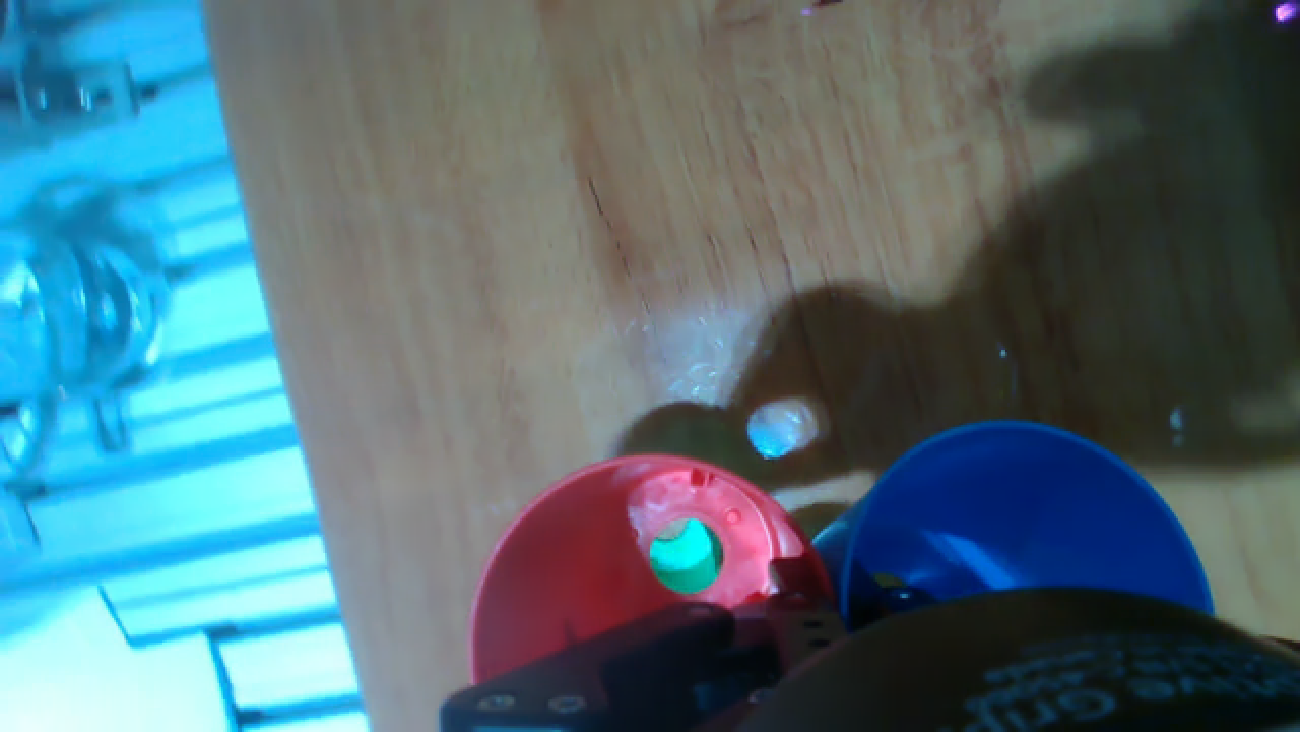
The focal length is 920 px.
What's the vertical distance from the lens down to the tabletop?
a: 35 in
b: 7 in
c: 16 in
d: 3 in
c
